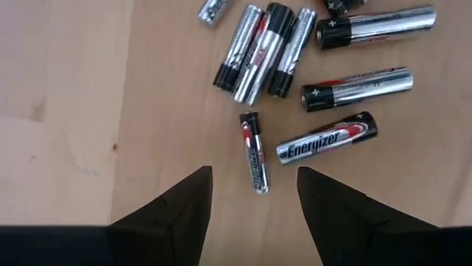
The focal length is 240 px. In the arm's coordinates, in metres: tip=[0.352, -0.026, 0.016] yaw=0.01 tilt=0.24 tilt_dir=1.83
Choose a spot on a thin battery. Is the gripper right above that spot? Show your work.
Thin battery: at (253, 151)
Going straight down, the gripper lands at: (259, 168)
Error right in the image ≈ -0.003 m
Error up in the image ≈ 0.009 m
Image right, in the arm's axes = (cos(yaw), sin(yaw)) = (cos(0.01), sin(0.01)) = (1.000, 0.010)
Image up, in the arm's axes = (-sin(yaw), cos(yaw)) = (-0.010, 1.000)
Move = error right · image right + error up · image up = -0.003 · (1.000, 0.010) + 0.009 · (-0.010, 1.000) = (-0.003, 0.009) m
Target = tip + move = (0.352, -0.026) + (-0.003, 0.009) = (0.349, -0.017) m
Distance to move = √((-0.003)² + 0.009²) = 0.009 m
Lined up (within 0.02 m)? 0.009 < 0.02, so yes
